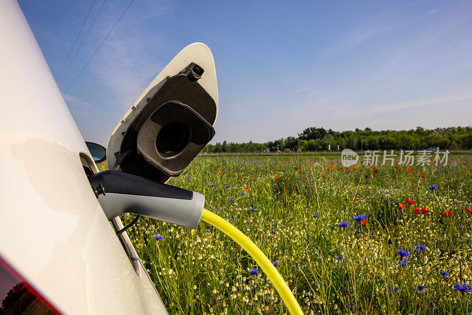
Check which of the surface at (6, 226) and the black plastic trim at (134, 186) is farther from the camera.
Answer: The black plastic trim at (134, 186), I'd say.
Is the surface at (32, 246) nearer the camera than the charging connector at (146, 198) is? (yes/no)
Answer: Yes.
Find the depth of the surface at (179, 197). [inches]
Answer: Somewhere near 19.8 in.
Roughly how far is the black plastic trim at (134, 186) from the surface at (6, 226) in the actual scene (inches)?
Answer: roughly 9.4 in
